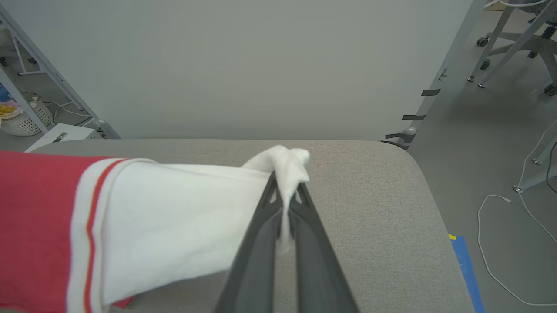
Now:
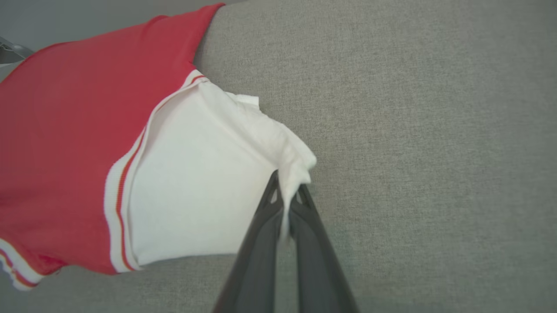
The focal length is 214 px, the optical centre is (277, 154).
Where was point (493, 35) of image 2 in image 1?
[377, 176]
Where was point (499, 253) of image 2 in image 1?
[365, 265]
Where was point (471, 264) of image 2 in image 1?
[353, 268]
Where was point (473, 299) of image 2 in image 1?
[353, 282]
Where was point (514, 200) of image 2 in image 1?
[374, 245]
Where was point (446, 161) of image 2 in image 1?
[348, 225]
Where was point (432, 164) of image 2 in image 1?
[342, 226]
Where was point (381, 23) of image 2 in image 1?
[330, 165]
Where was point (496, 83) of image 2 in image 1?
[374, 197]
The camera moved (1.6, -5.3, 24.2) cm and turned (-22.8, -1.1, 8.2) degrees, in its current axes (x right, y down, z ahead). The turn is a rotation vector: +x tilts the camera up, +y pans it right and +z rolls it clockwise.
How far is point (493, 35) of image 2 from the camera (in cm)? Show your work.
Same point in image 1: (377, 176)
Lens distortion: too large to triangulate
Depth ~ 18.3 cm
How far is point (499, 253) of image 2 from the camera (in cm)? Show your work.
Same point in image 1: (365, 265)
Lens distortion: too large to triangulate
Depth ~ 13.2 cm
